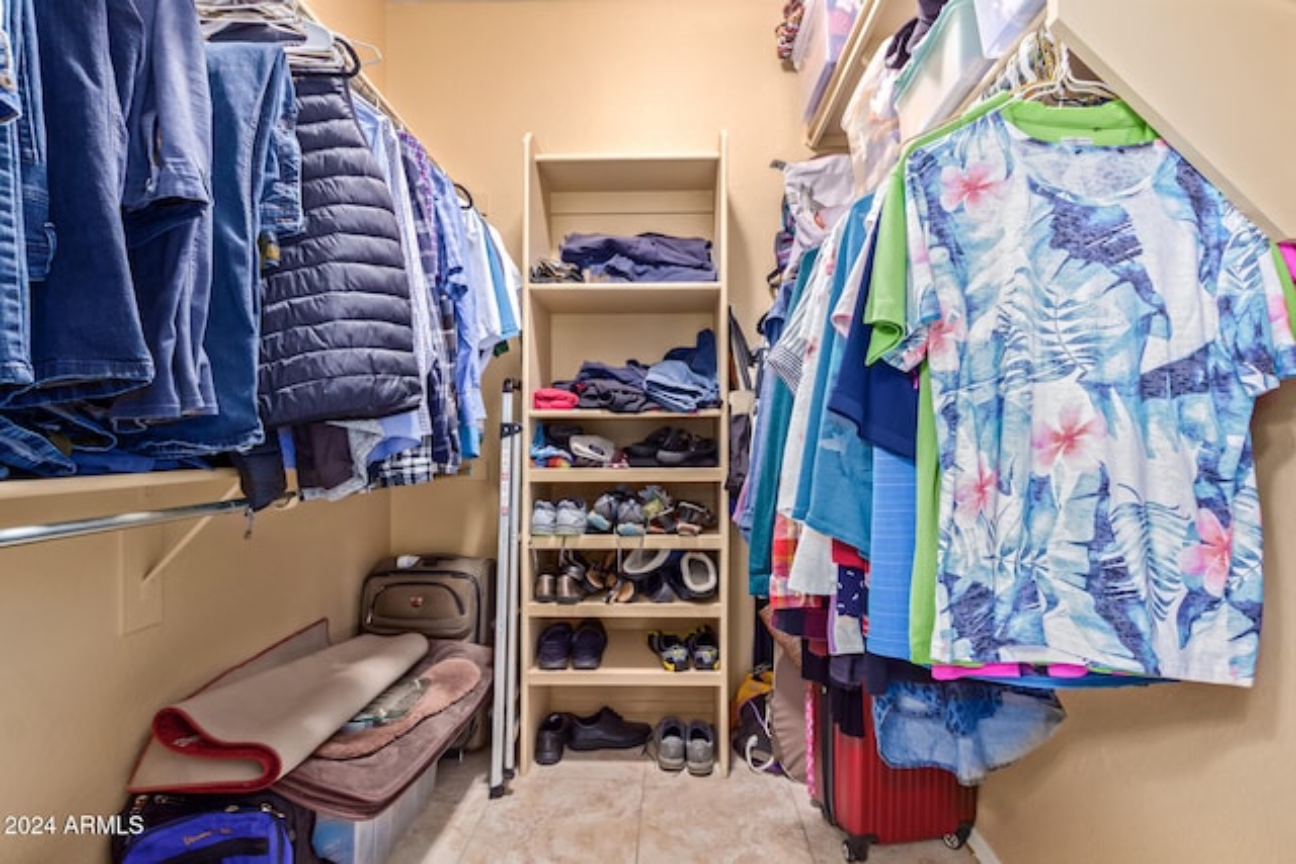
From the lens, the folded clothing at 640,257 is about 1.99 meters away.
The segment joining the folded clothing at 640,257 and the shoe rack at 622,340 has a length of 0.29 meters.
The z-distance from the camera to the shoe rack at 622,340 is 2.20 meters.
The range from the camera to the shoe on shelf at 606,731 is 1.98 meters.
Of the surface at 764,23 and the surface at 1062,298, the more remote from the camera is the surface at 764,23.
